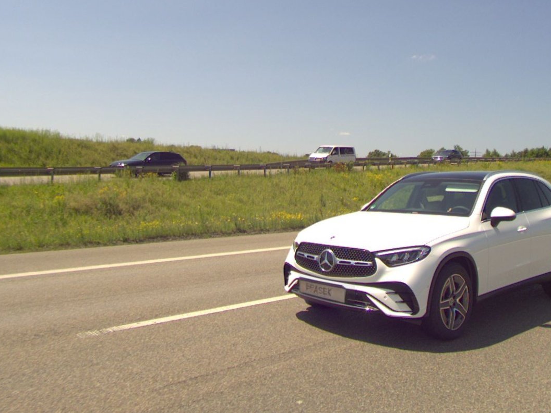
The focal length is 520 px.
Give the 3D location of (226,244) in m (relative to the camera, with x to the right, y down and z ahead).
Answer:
(-1.19, 0.88, 12.44)

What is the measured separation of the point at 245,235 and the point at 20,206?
7.77 m

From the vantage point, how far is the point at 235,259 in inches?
397

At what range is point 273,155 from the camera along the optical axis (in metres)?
48.9

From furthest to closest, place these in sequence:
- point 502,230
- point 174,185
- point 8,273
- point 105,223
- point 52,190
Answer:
point 174,185, point 52,190, point 105,223, point 8,273, point 502,230

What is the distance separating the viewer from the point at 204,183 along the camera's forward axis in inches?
970

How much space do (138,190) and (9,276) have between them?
1314 cm

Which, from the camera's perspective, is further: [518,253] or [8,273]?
[8,273]

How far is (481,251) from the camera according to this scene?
535 centimetres

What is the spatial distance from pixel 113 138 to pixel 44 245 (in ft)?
91.5

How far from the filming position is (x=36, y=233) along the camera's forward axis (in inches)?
552

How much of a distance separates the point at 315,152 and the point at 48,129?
20.3 meters

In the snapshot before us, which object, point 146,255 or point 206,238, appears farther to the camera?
point 206,238

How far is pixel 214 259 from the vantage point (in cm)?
1010

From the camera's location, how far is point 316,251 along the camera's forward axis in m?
6.14

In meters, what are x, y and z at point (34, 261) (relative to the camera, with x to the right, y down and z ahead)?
(-4.55, 0.99, 9.71)

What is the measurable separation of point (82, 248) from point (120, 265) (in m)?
2.80

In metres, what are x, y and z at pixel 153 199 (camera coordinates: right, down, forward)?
(-4.82, -0.26, 20.20)

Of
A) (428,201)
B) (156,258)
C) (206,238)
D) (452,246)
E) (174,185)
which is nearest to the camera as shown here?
(452,246)

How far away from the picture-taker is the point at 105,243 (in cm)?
1251

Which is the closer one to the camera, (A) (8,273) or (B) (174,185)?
(A) (8,273)

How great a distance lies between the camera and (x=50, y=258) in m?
10.0

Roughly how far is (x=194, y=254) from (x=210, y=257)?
2.11 feet
